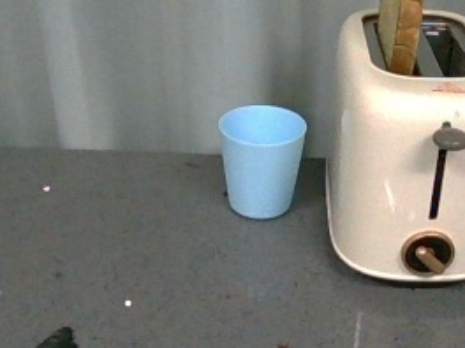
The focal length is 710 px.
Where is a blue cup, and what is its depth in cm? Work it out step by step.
Position in the image: (261, 136)
Edges: (262, 106), (262, 218)
Apparent size = 218 - 106 = 112 px
Actual size ≈ 10.3 cm
Depth = focal length × actual size / apparent size = 710 × 10.3 / 112 = 65.3 cm
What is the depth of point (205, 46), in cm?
68.4
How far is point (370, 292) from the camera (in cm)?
55.3
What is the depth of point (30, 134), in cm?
77.2
